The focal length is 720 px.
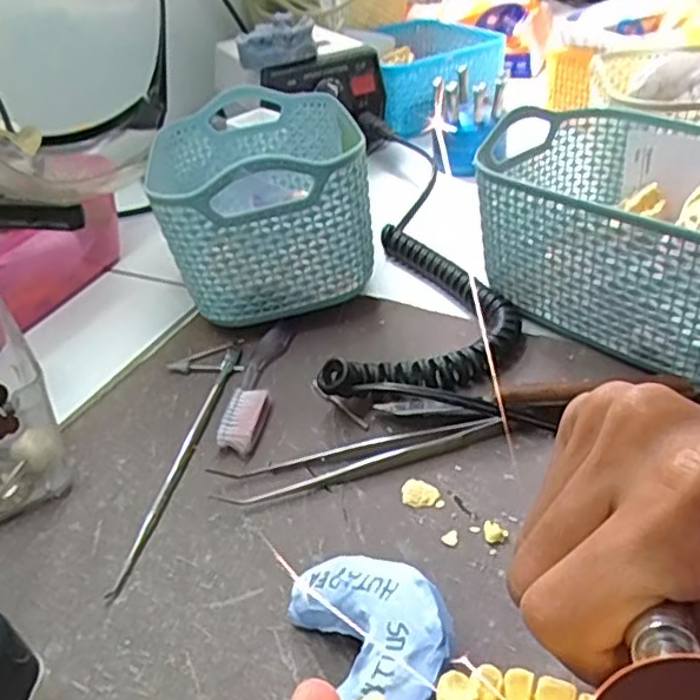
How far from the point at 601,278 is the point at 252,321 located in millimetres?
180

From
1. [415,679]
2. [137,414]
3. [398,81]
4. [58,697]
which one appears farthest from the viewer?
[398,81]

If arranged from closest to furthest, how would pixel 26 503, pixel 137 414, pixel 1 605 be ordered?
pixel 1 605
pixel 26 503
pixel 137 414

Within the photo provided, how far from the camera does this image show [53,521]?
309 mm

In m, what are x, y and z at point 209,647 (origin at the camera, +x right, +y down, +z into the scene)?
(-0.050, 0.105, 0.255)

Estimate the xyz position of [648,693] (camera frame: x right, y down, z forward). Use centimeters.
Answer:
(4.7, 5.4, 11.4)

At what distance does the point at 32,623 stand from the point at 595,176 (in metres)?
0.38

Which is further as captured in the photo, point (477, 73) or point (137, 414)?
point (477, 73)

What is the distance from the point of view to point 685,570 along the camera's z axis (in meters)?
0.15

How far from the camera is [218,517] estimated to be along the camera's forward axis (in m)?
0.30

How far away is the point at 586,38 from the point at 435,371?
1.185ft

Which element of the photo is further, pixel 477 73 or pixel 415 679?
pixel 477 73

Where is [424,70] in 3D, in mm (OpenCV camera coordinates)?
(62, -230, 594)

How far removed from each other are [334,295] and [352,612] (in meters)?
0.19

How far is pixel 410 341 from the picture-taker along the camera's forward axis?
393 millimetres

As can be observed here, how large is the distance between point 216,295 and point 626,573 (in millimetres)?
275

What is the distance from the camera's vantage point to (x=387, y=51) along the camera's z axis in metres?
0.71

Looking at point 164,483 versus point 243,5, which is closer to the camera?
point 164,483

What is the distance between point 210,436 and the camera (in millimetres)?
336

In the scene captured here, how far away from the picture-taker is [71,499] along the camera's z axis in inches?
12.55

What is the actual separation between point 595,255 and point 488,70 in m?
0.36

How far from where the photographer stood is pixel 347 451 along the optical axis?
320 millimetres

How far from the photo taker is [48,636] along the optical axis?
0.865 feet
